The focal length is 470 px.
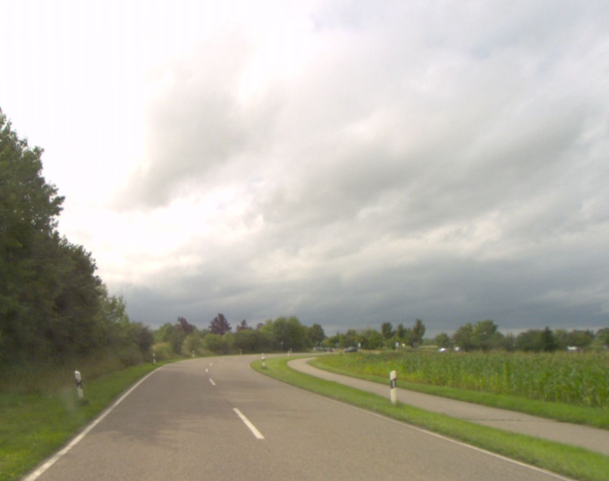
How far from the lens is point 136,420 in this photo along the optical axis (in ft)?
31.1

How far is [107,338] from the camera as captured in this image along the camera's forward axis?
29963mm

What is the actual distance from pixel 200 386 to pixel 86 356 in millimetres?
12836

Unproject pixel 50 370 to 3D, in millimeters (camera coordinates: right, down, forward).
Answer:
(-12105, 5879, 19616)

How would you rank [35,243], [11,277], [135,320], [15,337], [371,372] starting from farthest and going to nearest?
[135,320] → [371,372] → [15,337] → [35,243] → [11,277]

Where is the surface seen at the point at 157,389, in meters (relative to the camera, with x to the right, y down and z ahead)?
(-5.46, 5.40, 16.11)

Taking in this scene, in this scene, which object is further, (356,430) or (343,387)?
(343,387)

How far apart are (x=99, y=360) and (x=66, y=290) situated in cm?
924

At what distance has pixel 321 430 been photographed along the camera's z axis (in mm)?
9377

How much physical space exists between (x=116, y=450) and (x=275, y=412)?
5856mm

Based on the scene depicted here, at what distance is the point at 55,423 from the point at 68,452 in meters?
2.61

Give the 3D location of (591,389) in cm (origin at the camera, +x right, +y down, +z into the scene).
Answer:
(920, 513, 1778)

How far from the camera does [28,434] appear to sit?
7.52m

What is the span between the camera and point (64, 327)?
69.5ft

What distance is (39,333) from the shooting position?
18.1m

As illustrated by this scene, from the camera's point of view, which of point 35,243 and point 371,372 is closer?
point 35,243

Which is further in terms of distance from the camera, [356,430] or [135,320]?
[135,320]

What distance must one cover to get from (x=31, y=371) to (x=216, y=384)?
8.17 metres

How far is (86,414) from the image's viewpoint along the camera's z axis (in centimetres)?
975

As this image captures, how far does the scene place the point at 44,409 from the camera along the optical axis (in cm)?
1100

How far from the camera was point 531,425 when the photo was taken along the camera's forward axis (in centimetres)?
1376

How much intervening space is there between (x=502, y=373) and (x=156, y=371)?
1823 centimetres

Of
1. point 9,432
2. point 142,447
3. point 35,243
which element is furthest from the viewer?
point 35,243
